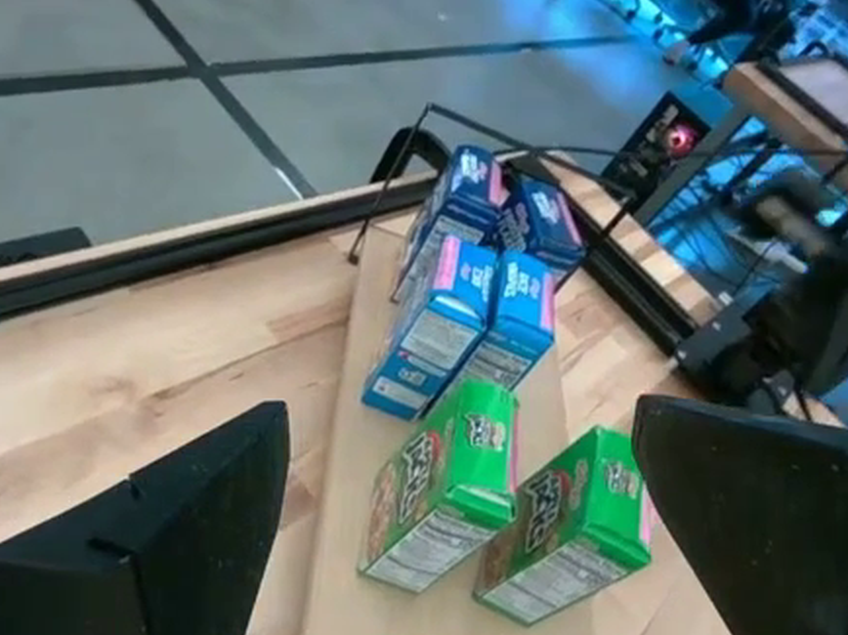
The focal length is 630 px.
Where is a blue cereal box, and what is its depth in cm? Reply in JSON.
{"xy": [442, 315], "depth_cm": 39.2}
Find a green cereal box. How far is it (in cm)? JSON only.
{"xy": [442, 497], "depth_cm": 31.4}
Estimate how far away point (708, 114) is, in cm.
246.9
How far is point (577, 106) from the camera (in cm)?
345.6
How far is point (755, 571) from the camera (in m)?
0.075
